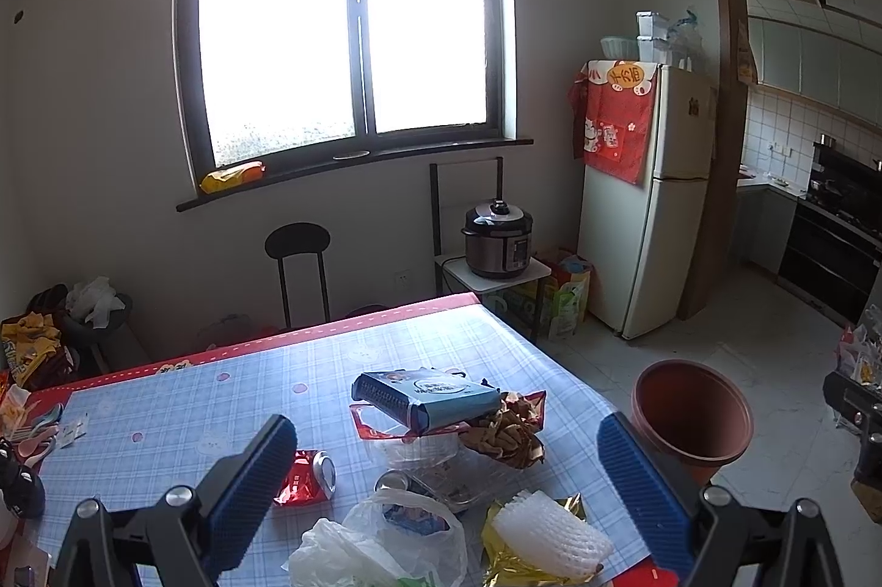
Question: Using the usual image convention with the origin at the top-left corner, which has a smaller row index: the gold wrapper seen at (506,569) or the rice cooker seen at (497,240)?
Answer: the rice cooker

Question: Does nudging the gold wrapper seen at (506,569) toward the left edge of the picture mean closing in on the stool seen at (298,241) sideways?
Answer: yes

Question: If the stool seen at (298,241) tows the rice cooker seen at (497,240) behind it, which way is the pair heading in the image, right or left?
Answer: left

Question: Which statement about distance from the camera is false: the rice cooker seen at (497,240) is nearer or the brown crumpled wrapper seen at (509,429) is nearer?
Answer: the rice cooker is nearer

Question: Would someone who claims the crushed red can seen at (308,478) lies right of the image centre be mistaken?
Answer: yes

